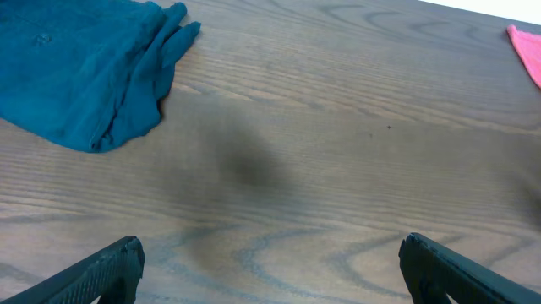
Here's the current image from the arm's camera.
Lining up with the navy cloth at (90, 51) — what's the left/right and up/down move for the gripper? Round it.
Answer: left 24 cm, then up 4 cm
Along the tool's pointing axis, how far past the tip is the navy cloth? Round it.
Answer: 30 cm
